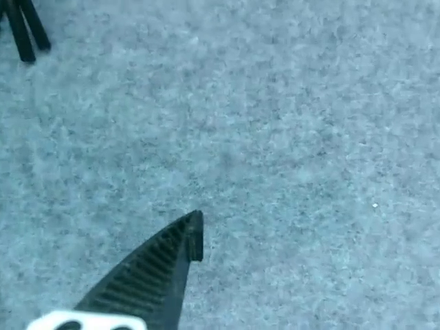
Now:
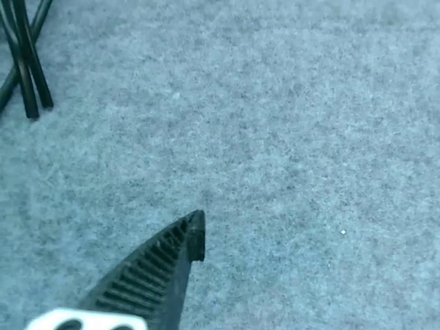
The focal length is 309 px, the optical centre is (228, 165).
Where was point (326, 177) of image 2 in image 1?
[364, 143]
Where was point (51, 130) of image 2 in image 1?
[51, 76]
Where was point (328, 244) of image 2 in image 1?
[357, 217]
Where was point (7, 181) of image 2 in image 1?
[6, 135]
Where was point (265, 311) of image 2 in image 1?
[281, 280]
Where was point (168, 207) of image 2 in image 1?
[183, 171]
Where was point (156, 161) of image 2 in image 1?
[170, 118]
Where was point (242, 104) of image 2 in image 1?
[272, 51]
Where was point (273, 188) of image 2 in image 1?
[302, 154]
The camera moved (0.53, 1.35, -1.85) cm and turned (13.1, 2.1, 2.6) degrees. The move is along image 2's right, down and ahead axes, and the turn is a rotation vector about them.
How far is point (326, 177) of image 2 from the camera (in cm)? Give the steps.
Match in image 1: (364, 143)
Lens distortion: small
Corrected for the turn = (364, 143) rotated by (-13.1, -2.1, -2.6) degrees = (352, 208)
Parallax in y = 208 − 177 = 31 px
Pixels from centre = 208 − 165 = 43 px
Depth = (focal length × move down − pixels from centre × move ahead) ÷ parallax = (309 × 1.35 − 43 × (-1.85)) ÷ 31 = (417.15 − (-79.55)) ÷ 31 = 496.7 ÷ 31 = 16.0 cm
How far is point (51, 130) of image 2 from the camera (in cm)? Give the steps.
Match in image 1: (51, 76)
Lens distortion: small
Corrected for the turn = (51, 76) rotated by (-13.1, -2.1, -2.6) degrees = (40, 156)
Parallax in y = 156 − 130 = 26 px
Pixels from centre = 156 − 165 = -9 px
Depth = (focal length × move down − pixels from centre × move ahead) ÷ parallax = (309 × 1.35 − (-9) × (-1.85)) ÷ 26 = (417.15 − 16.65) ÷ 26 = 400.5 ÷ 26 = 15.4 cm
